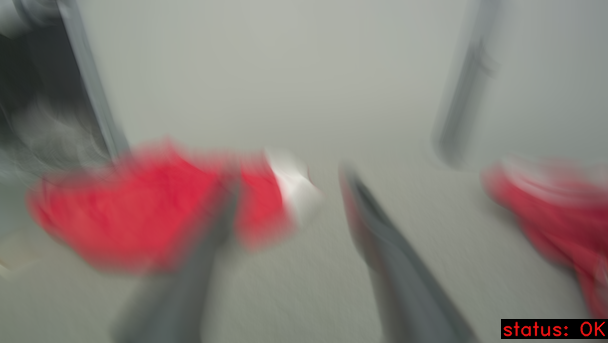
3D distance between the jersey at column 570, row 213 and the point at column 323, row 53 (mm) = 536
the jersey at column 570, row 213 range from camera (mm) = 218
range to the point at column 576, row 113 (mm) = 591
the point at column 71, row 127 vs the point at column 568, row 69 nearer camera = point at column 568, row 69
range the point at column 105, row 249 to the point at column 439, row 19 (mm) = 691
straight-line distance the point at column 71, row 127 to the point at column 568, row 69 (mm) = 1873
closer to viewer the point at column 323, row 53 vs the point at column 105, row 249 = point at column 105, row 249
